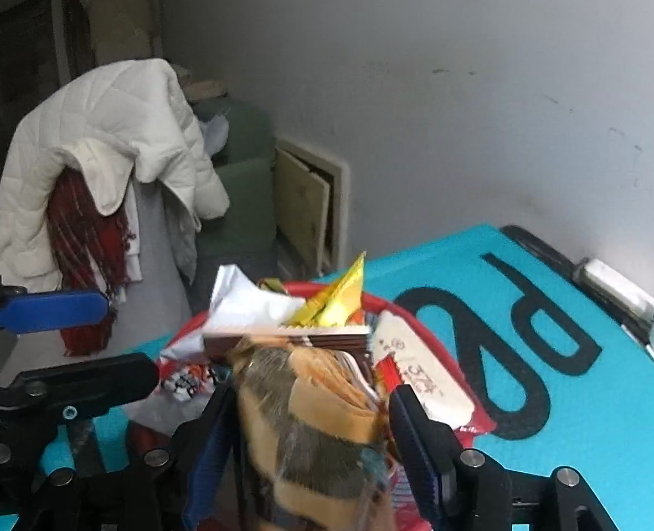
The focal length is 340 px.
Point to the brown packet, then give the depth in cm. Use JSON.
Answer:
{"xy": [317, 450], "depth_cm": 8.9}

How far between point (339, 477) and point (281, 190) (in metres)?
1.041

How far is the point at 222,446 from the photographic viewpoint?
0.085 metres

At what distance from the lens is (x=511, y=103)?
1.329ft

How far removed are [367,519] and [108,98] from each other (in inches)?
26.57

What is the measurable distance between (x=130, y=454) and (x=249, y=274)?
1.010 m

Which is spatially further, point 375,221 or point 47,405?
point 375,221

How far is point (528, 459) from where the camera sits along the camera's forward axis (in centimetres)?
17.8

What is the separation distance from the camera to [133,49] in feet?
6.540

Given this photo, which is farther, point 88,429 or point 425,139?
point 425,139

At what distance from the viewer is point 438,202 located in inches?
23.73

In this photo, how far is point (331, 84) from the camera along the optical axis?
2.433 ft

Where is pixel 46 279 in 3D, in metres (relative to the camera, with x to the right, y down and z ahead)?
(-0.643, 0.013, 0.588)

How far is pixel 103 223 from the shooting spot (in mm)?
532

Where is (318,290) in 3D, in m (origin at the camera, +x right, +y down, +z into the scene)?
(-0.006, 0.017, 0.227)

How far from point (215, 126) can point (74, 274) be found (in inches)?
24.33

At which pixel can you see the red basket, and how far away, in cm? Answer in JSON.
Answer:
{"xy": [429, 338], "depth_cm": 18.9}

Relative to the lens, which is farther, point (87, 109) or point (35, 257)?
point (35, 257)

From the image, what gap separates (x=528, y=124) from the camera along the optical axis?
39.6cm
